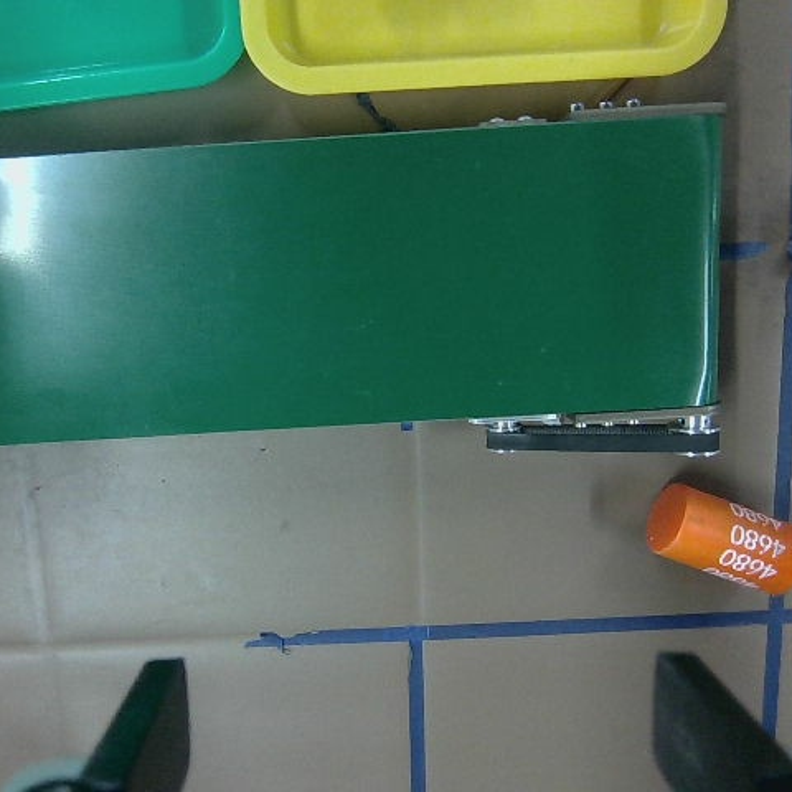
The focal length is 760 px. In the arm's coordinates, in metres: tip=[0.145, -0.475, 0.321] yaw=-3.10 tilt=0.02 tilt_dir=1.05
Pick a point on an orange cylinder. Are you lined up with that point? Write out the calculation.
Orange cylinder: pixel (713, 535)
Going straight down, the gripper lands at: (386, 431)
Error right in the picture ≈ 0.195 m
Error up in the picture ≈ -0.061 m
Picture right, in the arm's axes = (cos(yaw), sin(yaw)) = (cos(-3.10), sin(-3.10)) = (-0.999, -0.042)
Picture up, in the arm's axes = (-sin(yaw), cos(yaw)) = (0.042, -0.999)
Move = error right × picture right + error up × picture up = 0.195 × (-0.999, -0.042) + (-0.061) × (0.042, -0.999) = (-0.197, 0.053) m
Target = tip + move = (0.145, -0.475) + (-0.197, 0.053) = (-0.052, -0.422) m
Length of the move = √((-0.197)² + 0.053²) = 0.204 m
Lined up (within 0.02 m)? 0.204 ≥ 0.02, so no
